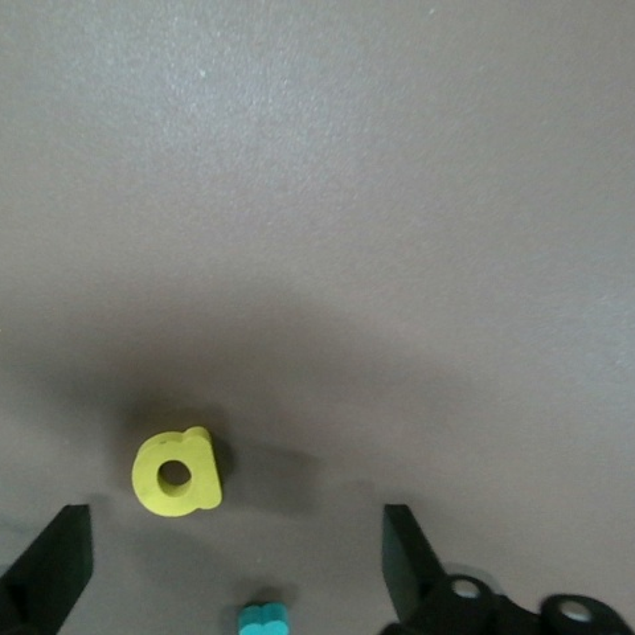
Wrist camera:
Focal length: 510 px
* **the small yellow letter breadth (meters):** 0.024
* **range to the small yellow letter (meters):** 0.150
